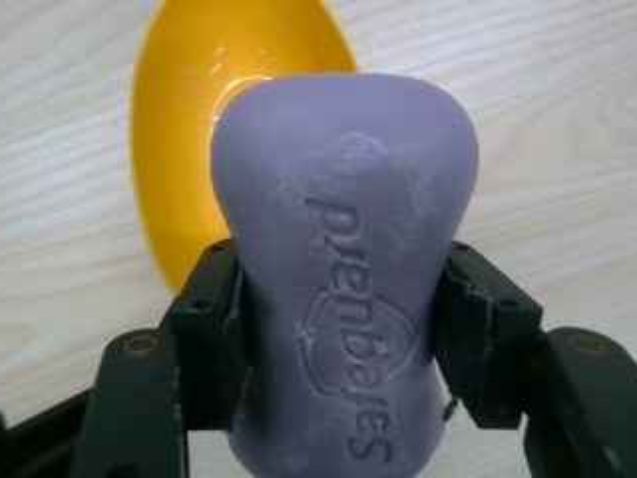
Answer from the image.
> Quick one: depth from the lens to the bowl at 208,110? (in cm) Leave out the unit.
14.9
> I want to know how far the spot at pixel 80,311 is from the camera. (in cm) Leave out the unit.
18.3
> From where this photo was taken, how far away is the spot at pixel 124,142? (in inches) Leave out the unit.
7.2
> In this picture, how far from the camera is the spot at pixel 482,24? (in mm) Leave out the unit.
199
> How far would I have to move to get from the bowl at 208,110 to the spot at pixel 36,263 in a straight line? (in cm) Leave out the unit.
10.4
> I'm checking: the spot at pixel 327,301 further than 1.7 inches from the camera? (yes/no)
Yes
